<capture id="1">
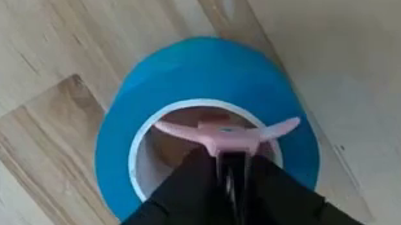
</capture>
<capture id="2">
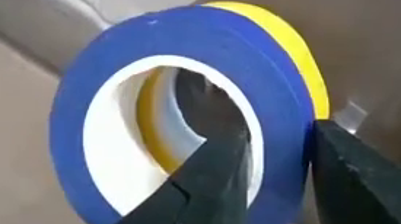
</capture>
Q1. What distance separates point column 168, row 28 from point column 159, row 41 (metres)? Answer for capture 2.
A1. 0.003 m.

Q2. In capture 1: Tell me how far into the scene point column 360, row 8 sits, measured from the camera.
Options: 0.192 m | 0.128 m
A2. 0.128 m

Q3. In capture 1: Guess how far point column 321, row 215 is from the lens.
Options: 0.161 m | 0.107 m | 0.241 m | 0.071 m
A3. 0.071 m

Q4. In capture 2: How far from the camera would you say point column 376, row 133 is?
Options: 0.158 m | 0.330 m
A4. 0.158 m

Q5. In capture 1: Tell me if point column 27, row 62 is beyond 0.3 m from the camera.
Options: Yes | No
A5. No

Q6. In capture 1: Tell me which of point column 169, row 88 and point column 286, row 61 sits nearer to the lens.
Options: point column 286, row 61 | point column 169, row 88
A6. point column 169, row 88

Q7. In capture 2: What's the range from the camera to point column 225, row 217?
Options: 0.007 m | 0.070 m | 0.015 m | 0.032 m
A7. 0.070 m

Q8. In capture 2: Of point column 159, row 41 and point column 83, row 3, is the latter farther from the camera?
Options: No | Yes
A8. Yes

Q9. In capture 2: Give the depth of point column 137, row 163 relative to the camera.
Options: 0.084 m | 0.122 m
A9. 0.122 m

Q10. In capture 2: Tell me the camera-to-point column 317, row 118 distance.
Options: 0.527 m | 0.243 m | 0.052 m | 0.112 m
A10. 0.112 m

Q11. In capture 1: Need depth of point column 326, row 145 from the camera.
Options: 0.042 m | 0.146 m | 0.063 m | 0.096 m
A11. 0.146 m

